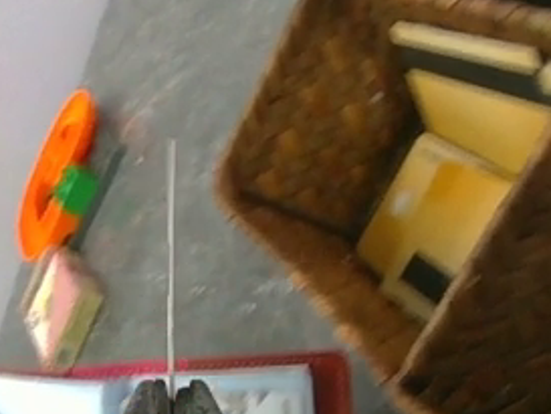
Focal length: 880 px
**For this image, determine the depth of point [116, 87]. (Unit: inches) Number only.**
29.6

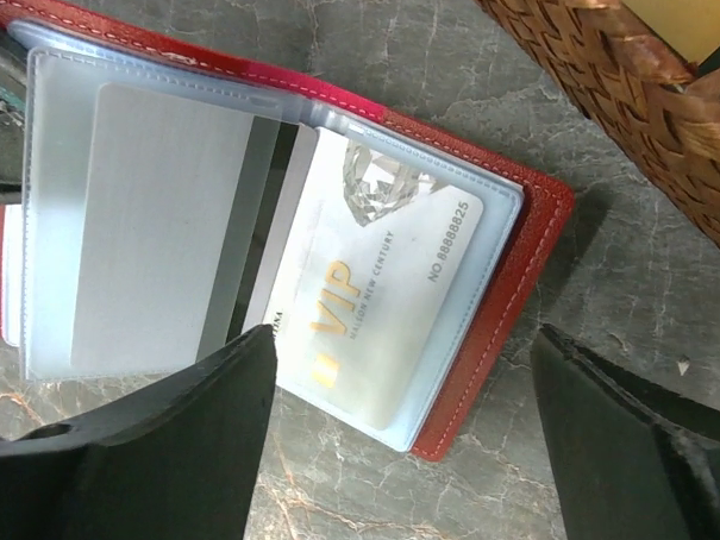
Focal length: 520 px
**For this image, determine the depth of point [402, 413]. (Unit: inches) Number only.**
5.8

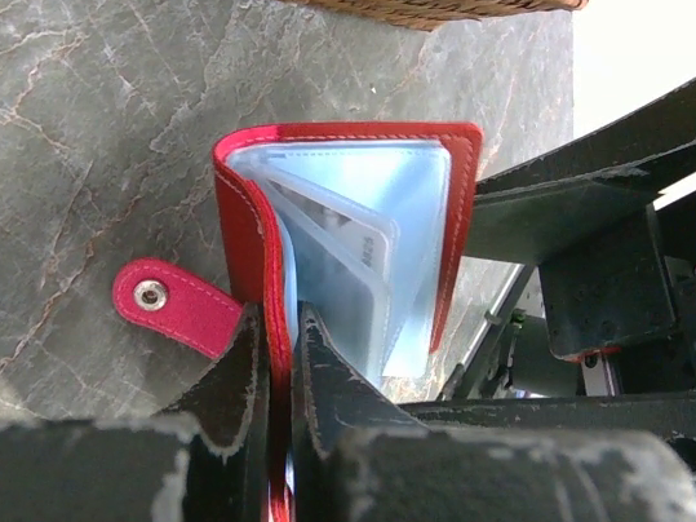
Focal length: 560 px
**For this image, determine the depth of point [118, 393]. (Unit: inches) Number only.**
6.4

